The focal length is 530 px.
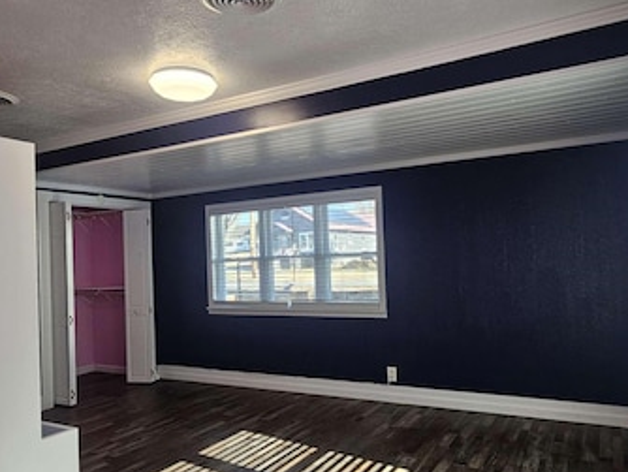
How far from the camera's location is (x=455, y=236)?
4.79 metres

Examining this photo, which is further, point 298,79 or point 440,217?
point 440,217

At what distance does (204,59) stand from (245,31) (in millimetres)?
395

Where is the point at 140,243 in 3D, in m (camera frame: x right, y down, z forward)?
(-2.09, 0.10, 6.39)

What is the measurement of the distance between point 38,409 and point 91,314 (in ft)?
15.0

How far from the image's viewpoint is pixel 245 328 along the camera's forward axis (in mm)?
5949

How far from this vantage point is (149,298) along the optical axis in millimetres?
6300

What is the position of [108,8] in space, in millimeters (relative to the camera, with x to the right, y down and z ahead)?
(-875, -962, 2304)

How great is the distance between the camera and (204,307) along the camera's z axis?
6249mm

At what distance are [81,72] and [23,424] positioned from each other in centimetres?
193

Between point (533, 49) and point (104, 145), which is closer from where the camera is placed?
point (533, 49)

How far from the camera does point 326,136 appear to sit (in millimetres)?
3834

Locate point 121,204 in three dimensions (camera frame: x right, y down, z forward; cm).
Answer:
(-228, -37, 633)

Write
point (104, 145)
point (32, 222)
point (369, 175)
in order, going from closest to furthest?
point (32, 222) < point (104, 145) < point (369, 175)

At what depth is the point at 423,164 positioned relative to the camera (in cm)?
494

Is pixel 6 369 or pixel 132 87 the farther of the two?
pixel 132 87

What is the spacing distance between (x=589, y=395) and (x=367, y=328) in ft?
6.51

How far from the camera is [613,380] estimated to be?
4.11m

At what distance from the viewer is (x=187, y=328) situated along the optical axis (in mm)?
6364

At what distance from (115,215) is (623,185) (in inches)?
228

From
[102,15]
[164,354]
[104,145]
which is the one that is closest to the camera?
[102,15]

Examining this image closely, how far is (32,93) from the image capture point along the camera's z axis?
3322mm

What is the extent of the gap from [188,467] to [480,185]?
3254 millimetres
